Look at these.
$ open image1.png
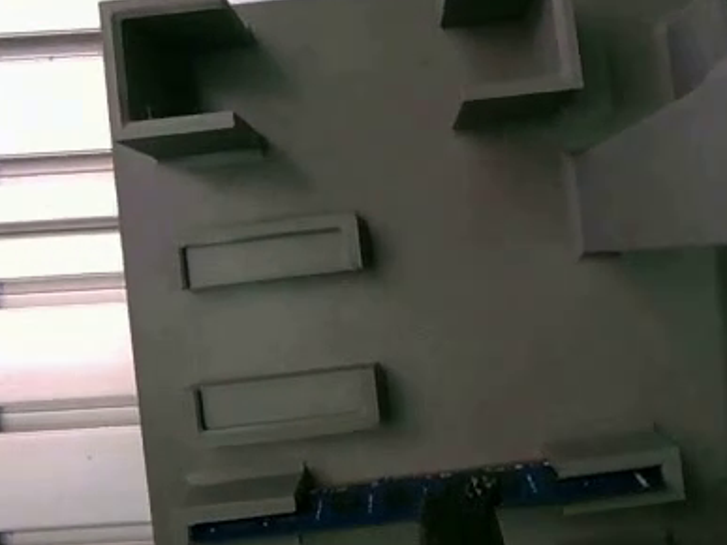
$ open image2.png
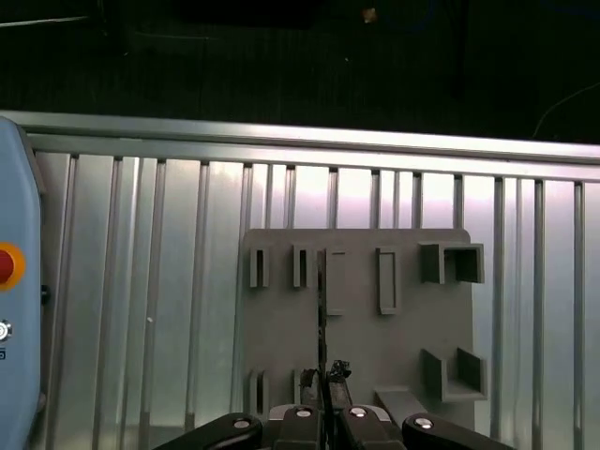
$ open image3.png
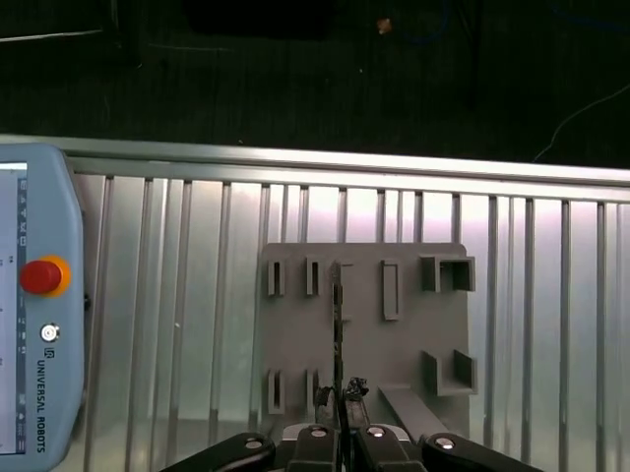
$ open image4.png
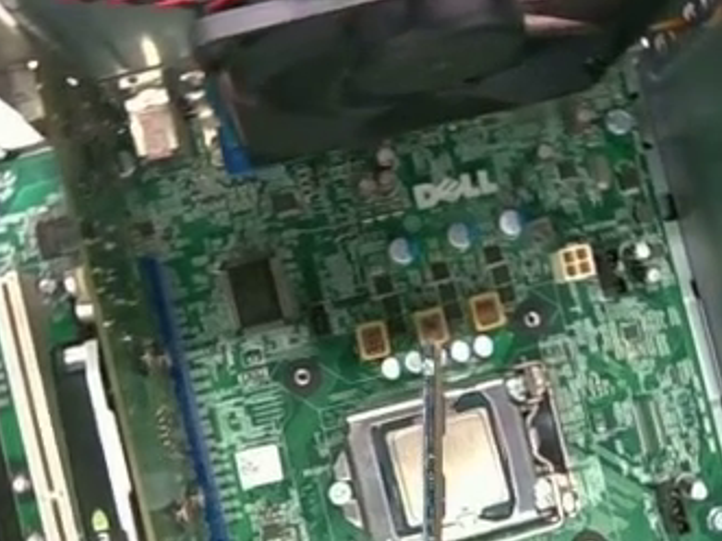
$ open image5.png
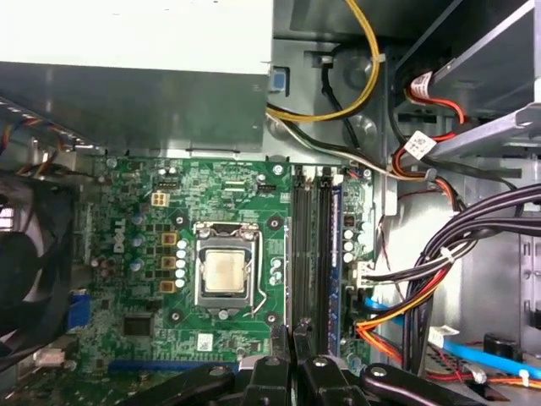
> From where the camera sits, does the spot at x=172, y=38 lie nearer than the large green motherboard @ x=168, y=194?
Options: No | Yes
Yes
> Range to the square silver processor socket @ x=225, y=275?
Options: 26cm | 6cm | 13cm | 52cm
26cm
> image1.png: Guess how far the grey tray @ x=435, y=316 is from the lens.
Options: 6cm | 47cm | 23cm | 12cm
23cm
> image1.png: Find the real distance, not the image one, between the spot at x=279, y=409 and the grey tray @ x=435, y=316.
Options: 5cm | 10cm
5cm
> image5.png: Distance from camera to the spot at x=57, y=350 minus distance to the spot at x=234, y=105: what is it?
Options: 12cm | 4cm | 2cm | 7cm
7cm
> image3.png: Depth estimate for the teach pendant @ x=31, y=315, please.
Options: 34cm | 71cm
34cm
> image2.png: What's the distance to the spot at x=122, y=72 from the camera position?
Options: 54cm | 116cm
116cm
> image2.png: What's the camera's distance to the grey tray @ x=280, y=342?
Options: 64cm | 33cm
33cm
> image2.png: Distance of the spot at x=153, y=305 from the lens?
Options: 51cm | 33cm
33cm
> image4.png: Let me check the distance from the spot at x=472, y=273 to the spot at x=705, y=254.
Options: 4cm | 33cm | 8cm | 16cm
8cm
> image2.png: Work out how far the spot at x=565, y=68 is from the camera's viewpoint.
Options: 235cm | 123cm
123cm
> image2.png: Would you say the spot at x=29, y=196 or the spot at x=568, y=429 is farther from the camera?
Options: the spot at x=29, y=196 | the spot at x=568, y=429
the spot at x=568, y=429
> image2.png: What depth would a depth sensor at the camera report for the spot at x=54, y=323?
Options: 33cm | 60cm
33cm
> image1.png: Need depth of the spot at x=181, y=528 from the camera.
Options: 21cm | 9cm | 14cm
21cm
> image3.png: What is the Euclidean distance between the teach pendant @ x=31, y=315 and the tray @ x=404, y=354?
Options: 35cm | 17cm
35cm
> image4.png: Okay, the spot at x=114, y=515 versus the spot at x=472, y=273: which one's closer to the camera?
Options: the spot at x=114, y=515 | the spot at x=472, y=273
the spot at x=114, y=515
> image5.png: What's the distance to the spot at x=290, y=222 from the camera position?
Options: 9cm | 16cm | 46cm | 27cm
27cm
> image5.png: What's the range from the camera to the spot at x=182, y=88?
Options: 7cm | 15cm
15cm
